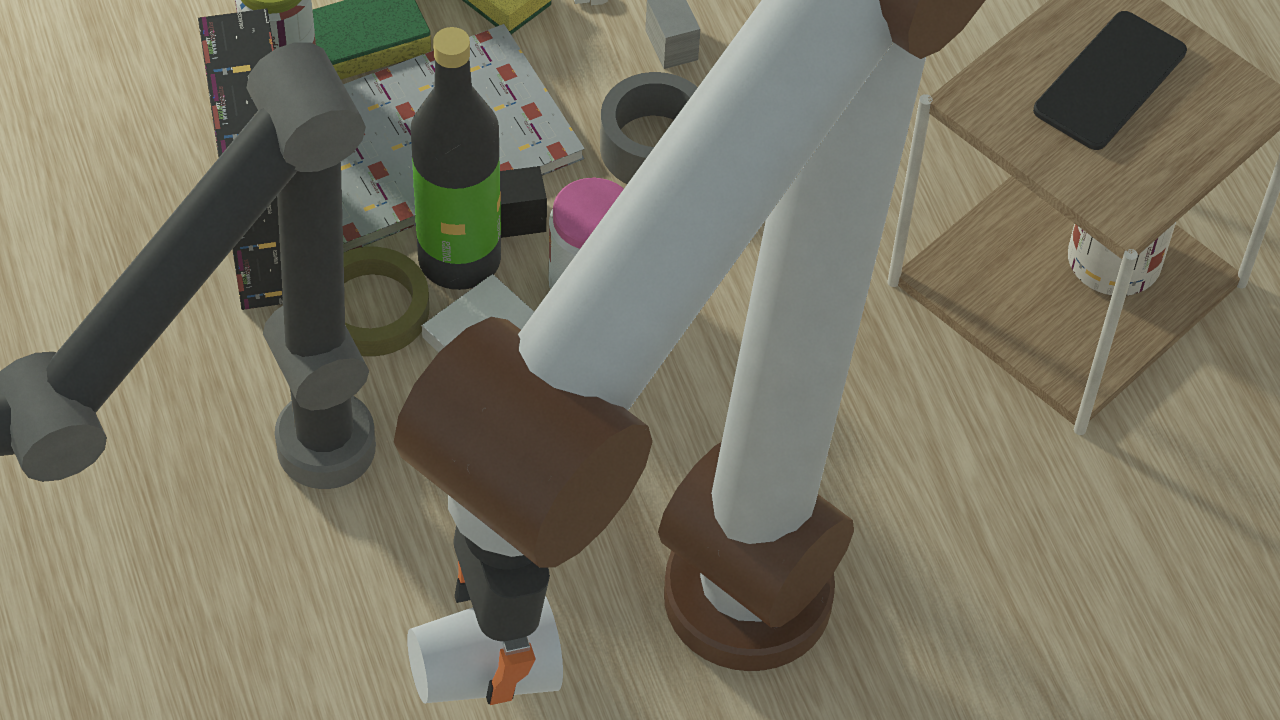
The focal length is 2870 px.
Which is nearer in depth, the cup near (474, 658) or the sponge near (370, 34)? the cup
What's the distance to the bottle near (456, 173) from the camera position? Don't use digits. two hundred forty-six centimetres
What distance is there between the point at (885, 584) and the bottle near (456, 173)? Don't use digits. fifty-one centimetres
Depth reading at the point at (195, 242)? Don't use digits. two hundred ten centimetres
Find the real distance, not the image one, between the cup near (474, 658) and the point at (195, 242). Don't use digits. thirty-eight centimetres
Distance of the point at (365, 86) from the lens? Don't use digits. two hundred seventy-one centimetres
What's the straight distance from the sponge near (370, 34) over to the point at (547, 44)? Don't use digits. seventeen centimetres
